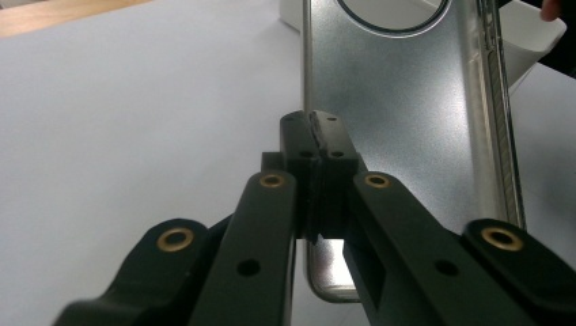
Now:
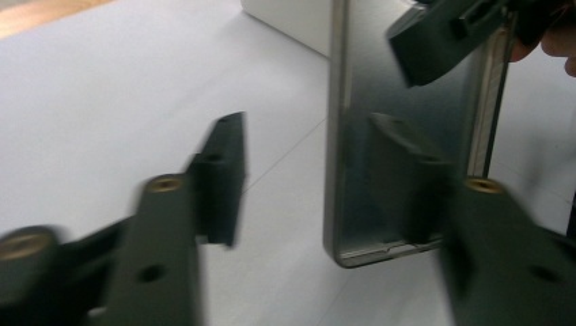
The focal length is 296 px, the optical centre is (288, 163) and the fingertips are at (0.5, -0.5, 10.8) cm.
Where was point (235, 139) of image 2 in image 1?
[313, 121]
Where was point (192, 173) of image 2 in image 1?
[288, 152]
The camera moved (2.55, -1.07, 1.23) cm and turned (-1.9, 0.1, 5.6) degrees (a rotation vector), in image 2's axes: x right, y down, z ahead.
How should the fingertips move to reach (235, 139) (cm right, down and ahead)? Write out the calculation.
In image 1: (313, 121)
Lens distortion: small
Corrected for the turn = (313, 121) rotated by (1.9, -0.1, -5.6) degrees = (308, 109)
Shift in x = 308 - 235 = 73 px
Pixels from centre = 308 - 288 = 20 px
Depth = (focal length · move right - pixels from centre · move ahead) / shift = (296 · 2.55 - 20 · 1.23) / 73 = (754.8 - 24.6) / 73 = 730.2 / 73 = 10.0 cm
Right of the camera = (x - centre x) · depth / focal length = (235 - 288) · 10.0 / 296 = -1.8 cm
Down from the camera = (y - centre y) · depth / focal length = (139 - 163) · 10.0 / 296 = -0.8 cm
Offset = (right, down, depth) - fingertips = (-1.8, -0.8, 10.0) - (0.5, -0.5, 10.8) = (-2.3, -0.3, -0.8) cm
Between the fingers? maybe
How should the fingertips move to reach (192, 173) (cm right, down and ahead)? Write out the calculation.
In image 1: (288, 152)
Lens distortion: small
Corrected for the turn = (288, 152) rotated by (1.9, -0.1, -5.6) degrees = (286, 142)
Shift in x = 286 - 192 = 94 px
Pixels from centre = 286 - 288 = -2 px
Depth = (focal length · move right - pixels from centre · move ahead) / shift = (296 · 2.55 - (-2) · 1.23) / 94 = (754.8 - (-2.46)) / 94 = 757.26 / 94 = 8.1 cm
Right of the camera = (x - centre x) · depth / focal length = (192 - 288) · 8.1 / 296 = -2.6 cm
Down from the camera = (y - centre y) · depth / focal length = (173 - 163) · 8.1 / 296 = 0.3 cm
Offset = (right, down, depth) - fingertips = (-2.6, 0.3, 8.1) - (0.5, -0.5, 10.8) = (-3.1, 0.8, -2.7) cm
Between the fingers? maybe
